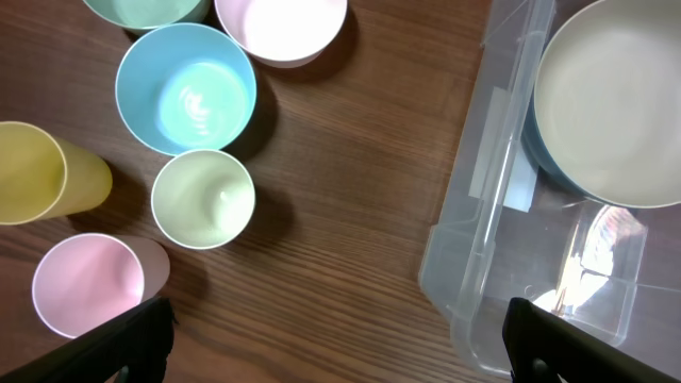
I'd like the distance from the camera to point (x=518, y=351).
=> 8.8 cm.
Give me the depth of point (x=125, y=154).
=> 33.7 cm.
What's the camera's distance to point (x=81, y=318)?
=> 26.7 cm.
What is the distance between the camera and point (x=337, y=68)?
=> 36.1 cm.
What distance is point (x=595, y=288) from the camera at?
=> 37.4 cm.
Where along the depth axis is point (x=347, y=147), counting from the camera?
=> 35.7 cm.
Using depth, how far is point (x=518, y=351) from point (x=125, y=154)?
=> 36.7 cm.
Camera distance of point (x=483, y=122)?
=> 35.8 cm.
